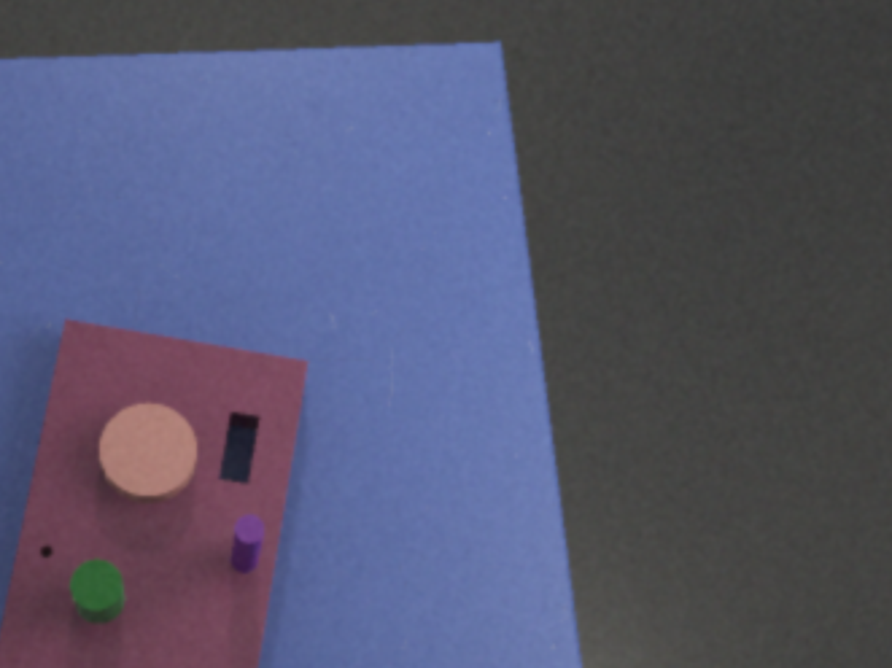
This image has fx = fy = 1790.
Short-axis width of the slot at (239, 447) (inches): 0.6
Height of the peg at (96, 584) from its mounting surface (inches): 1.3
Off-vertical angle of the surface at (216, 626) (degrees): 90
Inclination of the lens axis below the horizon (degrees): 68
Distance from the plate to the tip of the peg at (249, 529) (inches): 2.5
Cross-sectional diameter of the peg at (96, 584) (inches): 0.9
